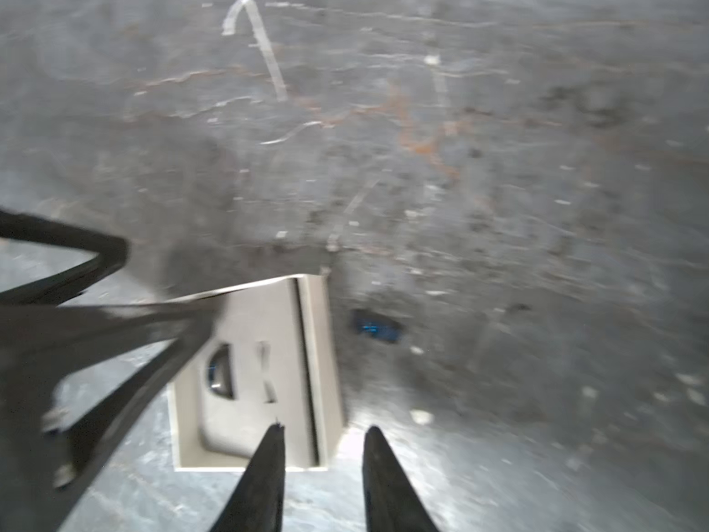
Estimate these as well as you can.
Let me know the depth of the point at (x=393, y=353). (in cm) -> Approximately 14.4cm.
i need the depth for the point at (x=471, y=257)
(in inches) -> It's 5.5in away.
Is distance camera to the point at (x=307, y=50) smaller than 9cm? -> No.
